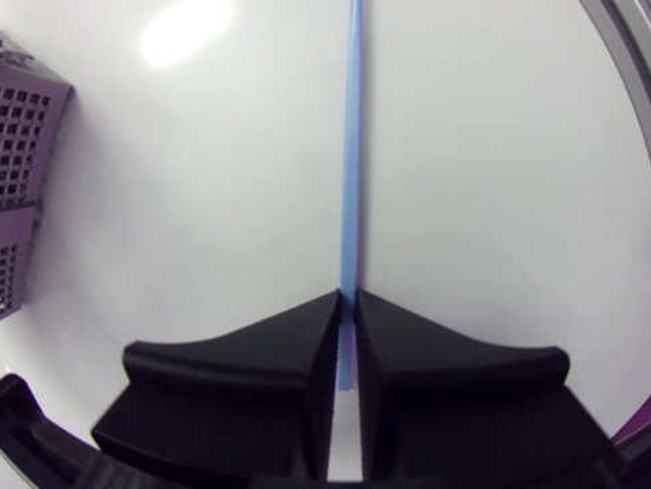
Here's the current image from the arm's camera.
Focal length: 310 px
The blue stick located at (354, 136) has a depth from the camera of 10 centimeters.
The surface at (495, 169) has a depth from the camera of 11 centimeters.
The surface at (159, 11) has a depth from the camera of 9 centimeters.
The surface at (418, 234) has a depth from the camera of 11 centimeters.
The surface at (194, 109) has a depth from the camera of 10 centimeters.
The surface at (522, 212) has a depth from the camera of 11 centimeters.
